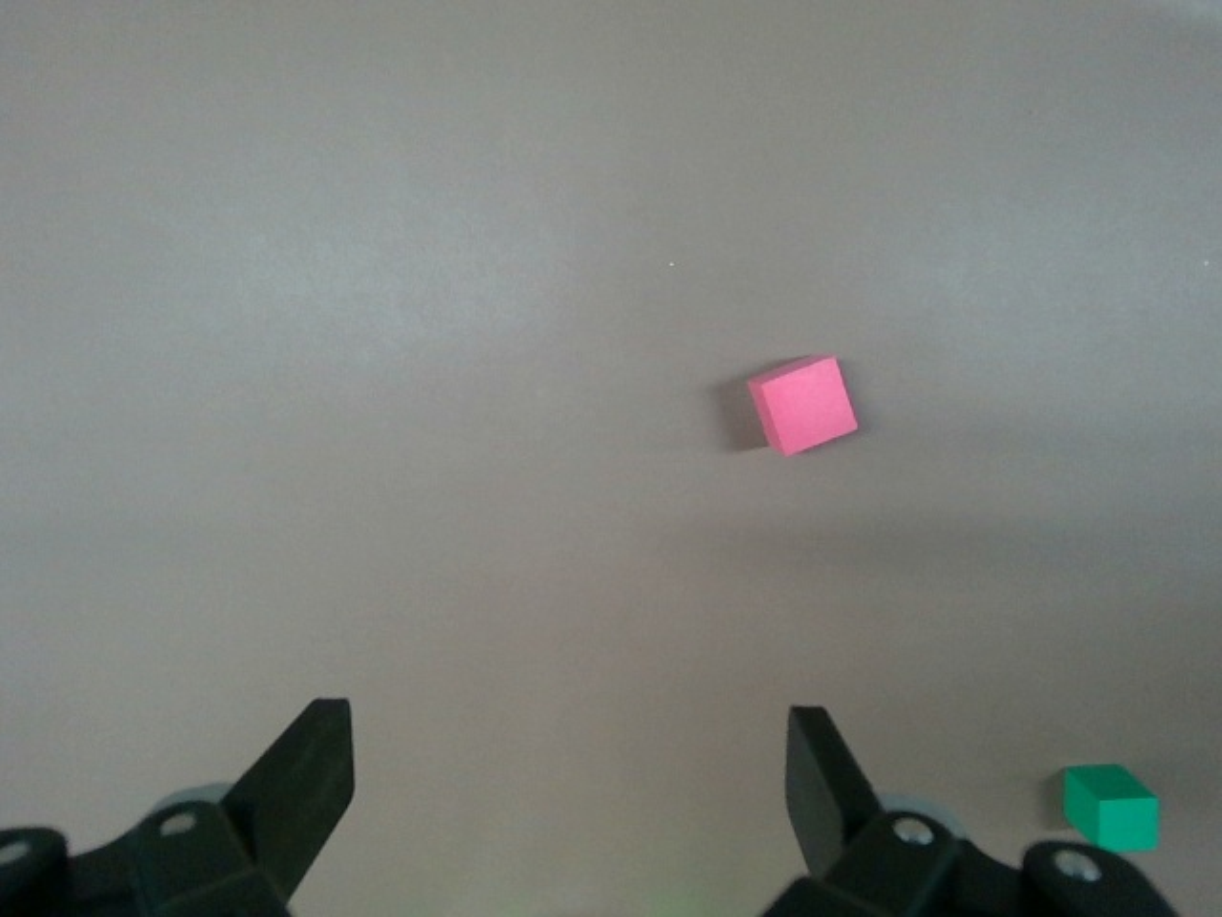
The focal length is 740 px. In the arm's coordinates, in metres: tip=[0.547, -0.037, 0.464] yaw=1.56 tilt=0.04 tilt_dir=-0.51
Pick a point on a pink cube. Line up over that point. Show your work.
Pink cube: pixel (800, 407)
Spot straight below the gripper: (615, 472)
Offset right in the image ~ 0.142 m
Offset up in the image ~ 0.055 m
Image right, in the arm's axes = (cos(yaw), sin(yaw)) = (cos(1.56), sin(1.56)) = (0.011, 1.000)
Image up, in the arm's axes = (-sin(yaw), cos(yaw)) = (-1.000, 0.011)
Move = offset right * image right + offset up * image up = 0.142 * (0.011, 1.000) + 0.055 * (-1.000, 0.011) = (-0.053, 0.143) m
New position = tip + move = (0.547, -0.037) + (-0.053, 0.143) = (0.494, 0.106) m
Distance to move = sqrt((-0.053)**2 + 0.143**2) = 0.153 m
Lined up already (within 0.02 m)? 0.153 >= 0.02, so no
